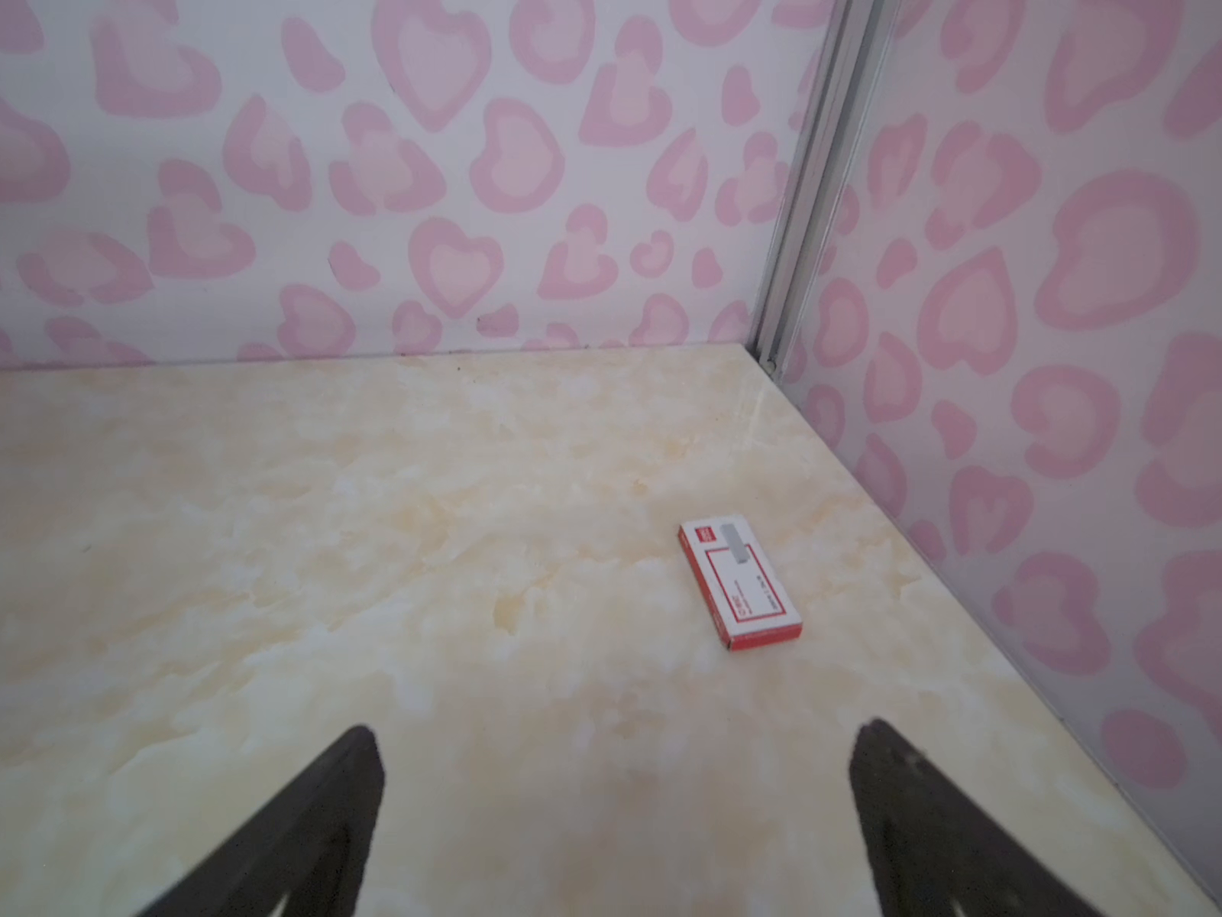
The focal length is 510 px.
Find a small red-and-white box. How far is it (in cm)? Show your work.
Position in the image: (751, 609)
Edges: (714, 518), (766, 643)
Apparent span = √((766 − 714)² + (643 − 518)²) = 135 px
Actual span ≈ 7.0 cm
Distance from the camera = focal length × actual span / apparent span = 510 × 7.0 / 135 = 26.4 cm
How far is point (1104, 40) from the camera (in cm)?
25.3
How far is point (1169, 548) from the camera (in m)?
0.246
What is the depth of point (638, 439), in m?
0.365
